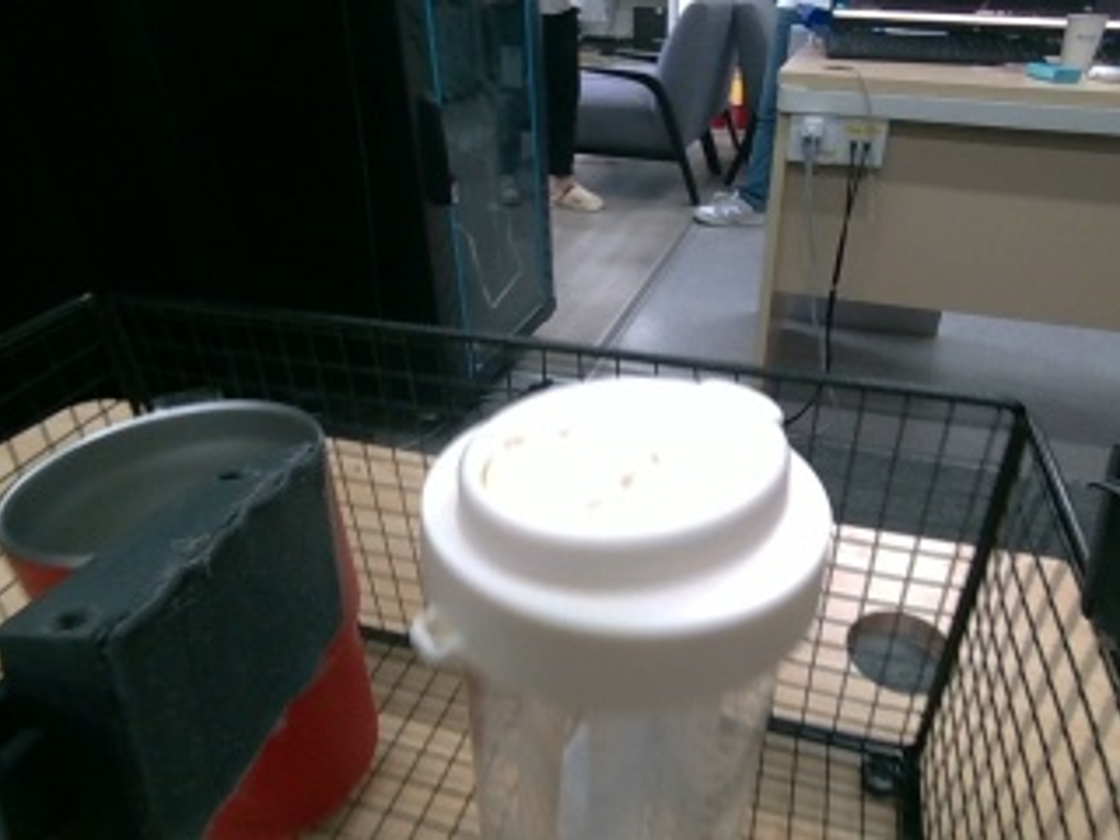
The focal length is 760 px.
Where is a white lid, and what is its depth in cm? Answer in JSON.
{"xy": [628, 516], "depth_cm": 13.5}
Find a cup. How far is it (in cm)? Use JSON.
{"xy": [1083, 36], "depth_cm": 145.2}
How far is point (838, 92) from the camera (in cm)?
134.0
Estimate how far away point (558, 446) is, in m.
0.153
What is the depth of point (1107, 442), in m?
1.701
